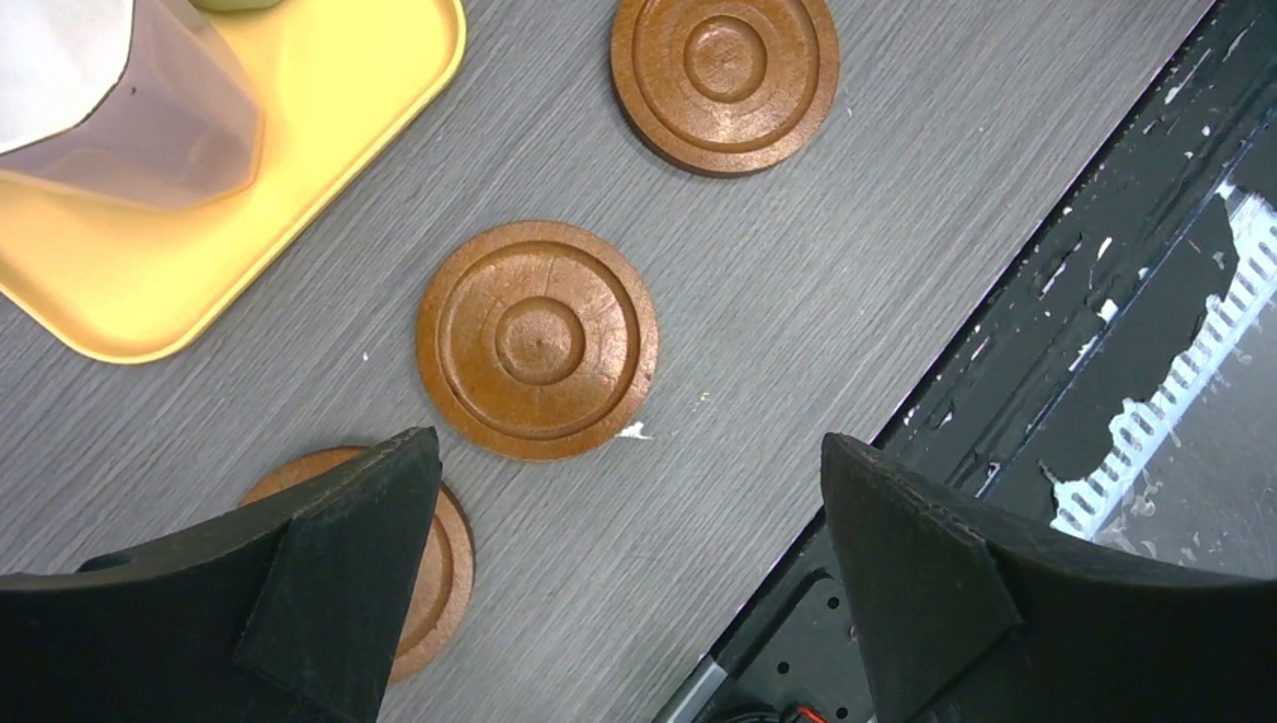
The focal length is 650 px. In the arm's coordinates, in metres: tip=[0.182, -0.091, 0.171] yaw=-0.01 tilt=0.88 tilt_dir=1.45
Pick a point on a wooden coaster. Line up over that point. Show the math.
Wooden coaster: pixel (538, 342)
Going straight down, the gripper lands at: (589, 405)
Offset right in the image ≈ -0.024 m
Offset up in the image ≈ 0.030 m
Image right, in the arm's axes = (cos(yaw), sin(yaw)) = (cos(-0.01), sin(-0.01)) = (1.000, -0.010)
Image up, in the arm's axes = (-sin(yaw), cos(yaw)) = (0.010, 1.000)
Move = offset right × image right + offset up × image up = -0.024 × (1.000, -0.010) + 0.030 × (0.010, 1.000) = (-0.024, 0.030) m
Target = tip + move = (0.182, -0.091) + (-0.024, 0.030) = (0.158, -0.061) m
Length of the move = √((-0.024)² + 0.030²) = 0.038 m
Lined up already (within 0.02 m)? 0.038 ≥ 0.02, so no
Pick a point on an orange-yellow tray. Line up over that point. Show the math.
Orange-yellow tray: pixel (125, 277)
Going straight down, the gripper lands at: (589, 405)
Offset right in the image ≈ -0.201 m
Offset up in the image ≈ 0.057 m
Image right, in the arm's axes = (cos(yaw), sin(yaw)) = (cos(-0.01), sin(-0.01)) = (1.000, -0.010)
Image up, in the arm's axes = (-sin(yaw), cos(yaw)) = (0.010, 1.000)
Move = offset right × image right + offset up × image up = -0.201 × (1.000, -0.010) + 0.057 × (0.010, 1.000) = (-0.200, 0.059) m
Target = tip + move = (0.182, -0.091) + (-0.200, 0.059) = (-0.018, -0.032) m
Length of the move = √((-0.200)² + 0.059²) = 0.209 m
Lined up already (within 0.02 m)? 0.209 ≥ 0.02, so no
